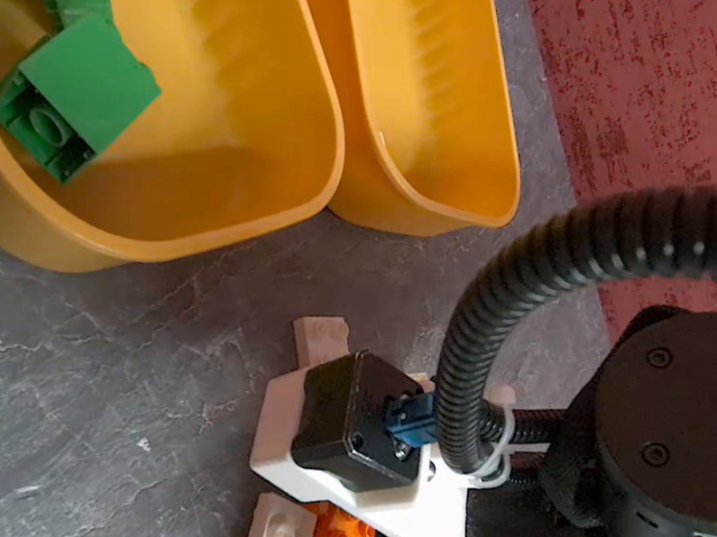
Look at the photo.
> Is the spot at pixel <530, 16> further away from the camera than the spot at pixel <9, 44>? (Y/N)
Y
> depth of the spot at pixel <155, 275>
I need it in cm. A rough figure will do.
28 cm
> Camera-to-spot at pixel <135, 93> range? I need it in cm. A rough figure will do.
23 cm
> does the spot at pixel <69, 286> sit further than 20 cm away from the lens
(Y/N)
Y
